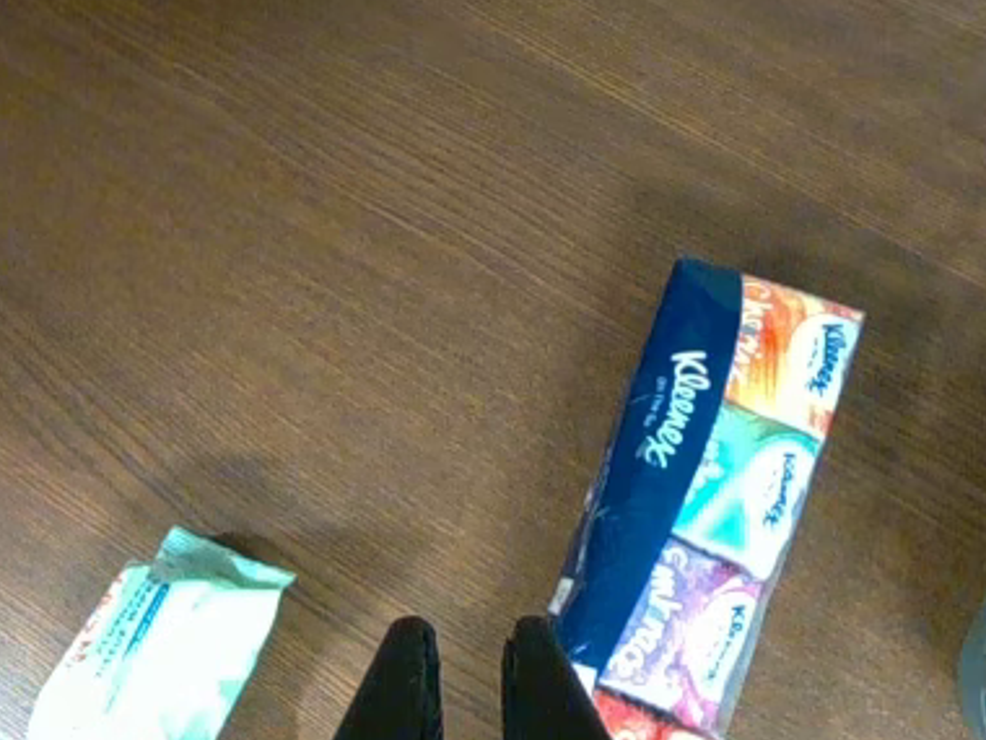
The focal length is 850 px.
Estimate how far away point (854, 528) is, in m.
0.34
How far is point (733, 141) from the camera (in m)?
0.39
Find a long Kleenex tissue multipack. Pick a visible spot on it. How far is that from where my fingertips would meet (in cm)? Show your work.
Where the fingertips would meet: at (499, 663), depth ~ 9.5 cm
Long Kleenex tissue multipack: at (733, 393), depth ~ 30.3 cm
Forward = object depth - fingertip depth = 30.3 - 9.5 = 20.8 cm
Right of the fingertips ~ 8.2 cm
Down from the fingertips ~ -2.4 cm
Total distance = sqrt(forward**2 + right**2 + down**2) = sqrt(20.8**2 + 8.2**2 + (-2.4)**2) = 22.5 cm
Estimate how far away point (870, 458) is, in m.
0.35
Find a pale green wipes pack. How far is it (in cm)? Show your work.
Location: (151, 673)
Opposite edges: (70, 647), (220, 726)
Size in pixels = sqrt((220 - 70)**2 + (726 - 647)**2) = 170 px
True size ~ 6.2 cm
Distance from the camera = focal length * true size / size in pixels = 850 * 6.2 / 170 = 31.0 cm
